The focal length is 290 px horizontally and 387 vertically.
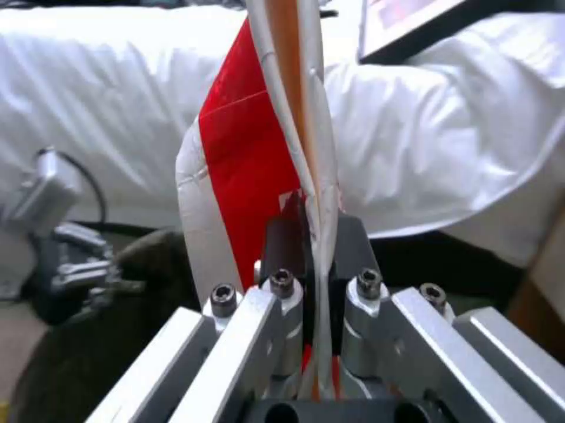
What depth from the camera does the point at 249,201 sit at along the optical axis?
154 mm

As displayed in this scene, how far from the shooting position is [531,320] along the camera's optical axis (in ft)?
1.890

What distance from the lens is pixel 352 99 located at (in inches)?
17.55

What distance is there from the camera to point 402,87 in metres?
0.445

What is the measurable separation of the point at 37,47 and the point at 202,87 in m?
0.311

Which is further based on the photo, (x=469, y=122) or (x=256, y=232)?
(x=469, y=122)

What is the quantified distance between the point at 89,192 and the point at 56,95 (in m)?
0.144

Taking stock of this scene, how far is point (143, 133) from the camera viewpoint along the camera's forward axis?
0.509 m

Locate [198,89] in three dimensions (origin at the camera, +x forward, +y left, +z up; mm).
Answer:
(471, 140, 149)

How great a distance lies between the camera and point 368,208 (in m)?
0.466

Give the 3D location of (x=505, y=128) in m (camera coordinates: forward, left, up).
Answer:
(0.399, -0.308, 0.086)

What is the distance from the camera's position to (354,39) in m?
0.593

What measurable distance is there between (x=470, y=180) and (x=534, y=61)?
0.444ft

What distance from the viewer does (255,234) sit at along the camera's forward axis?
0.507ft

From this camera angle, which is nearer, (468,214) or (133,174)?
(468,214)

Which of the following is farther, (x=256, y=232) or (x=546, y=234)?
(x=546, y=234)

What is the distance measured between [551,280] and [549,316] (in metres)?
0.083

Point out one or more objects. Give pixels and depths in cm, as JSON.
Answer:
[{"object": "carton", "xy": [248, 152], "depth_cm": 15.1}]
